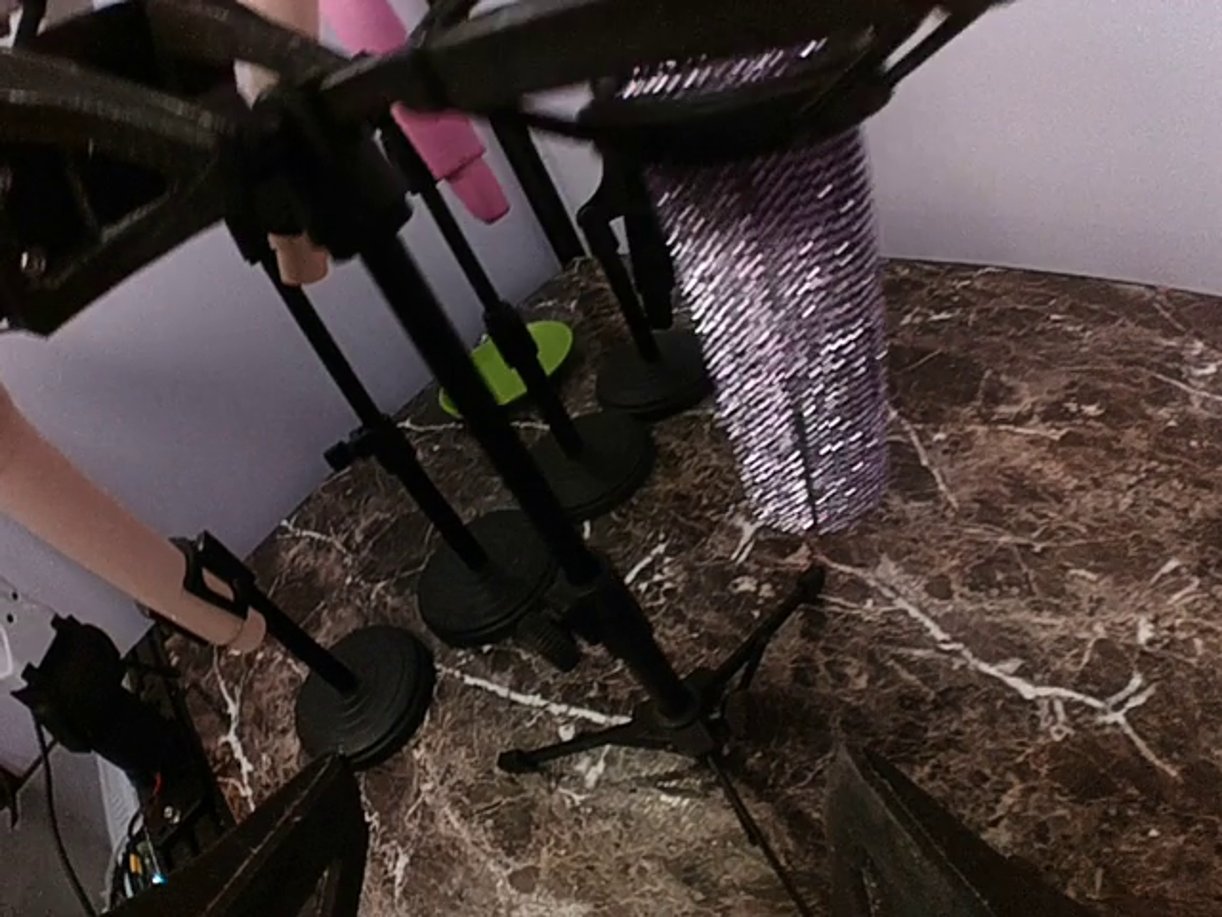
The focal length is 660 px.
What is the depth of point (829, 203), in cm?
9.4
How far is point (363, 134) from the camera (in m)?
0.109
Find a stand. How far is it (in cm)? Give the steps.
Location: (655, 377)
Edge pixels: (595, 194), (662, 417)
Apparent span = √((662 - 595)² + (417 - 194)²) = 233 px
Real span ≈ 17.7 cm
Distance from the camera = focal length · real span / apparent span = 660 · 17.7 / 233 = 50.1 cm
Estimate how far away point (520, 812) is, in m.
0.307
